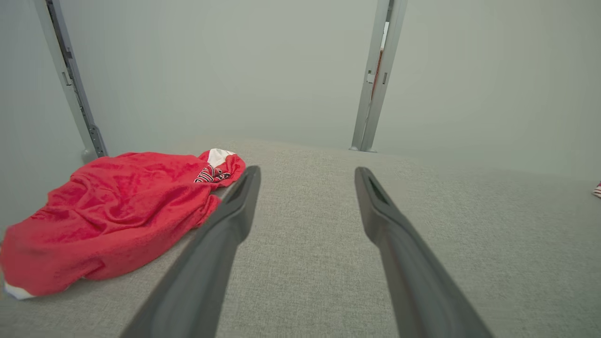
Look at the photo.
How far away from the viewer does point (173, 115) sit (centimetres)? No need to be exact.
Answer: ~84 cm
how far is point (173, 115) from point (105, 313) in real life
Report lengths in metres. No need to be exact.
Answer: ~0.78 m
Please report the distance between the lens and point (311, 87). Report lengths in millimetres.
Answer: ~752 mm
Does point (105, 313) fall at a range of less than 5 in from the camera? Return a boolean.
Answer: false
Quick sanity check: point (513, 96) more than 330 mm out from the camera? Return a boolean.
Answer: true
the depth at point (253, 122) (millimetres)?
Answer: ~828 mm
